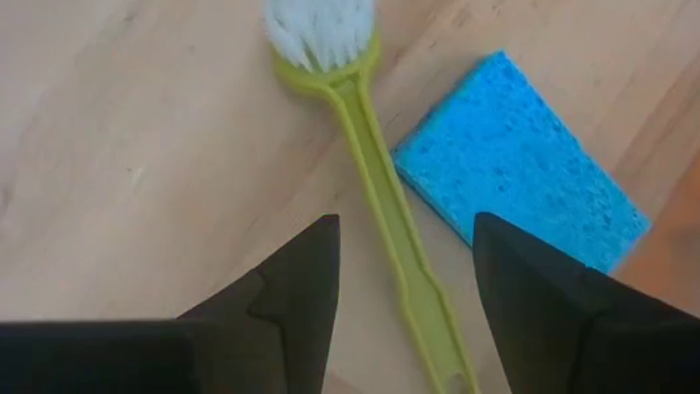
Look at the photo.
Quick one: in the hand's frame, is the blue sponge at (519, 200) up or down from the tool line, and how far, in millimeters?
The gripper's vertical error to the blue sponge at (519, 200), expressed in its own frame, is 22 mm down.

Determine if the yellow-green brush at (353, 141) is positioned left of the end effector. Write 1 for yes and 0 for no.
1

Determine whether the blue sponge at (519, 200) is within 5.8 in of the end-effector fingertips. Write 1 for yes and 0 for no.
1

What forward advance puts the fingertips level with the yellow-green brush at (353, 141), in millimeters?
Only counting the approach direction, the yellow-green brush at (353, 141) is forward of the fingertip plane by 47 mm.

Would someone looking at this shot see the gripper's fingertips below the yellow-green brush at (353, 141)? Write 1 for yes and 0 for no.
1.

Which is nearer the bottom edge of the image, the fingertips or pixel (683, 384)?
Pixel (683, 384) is nearer the bottom of the image than the fingertips.

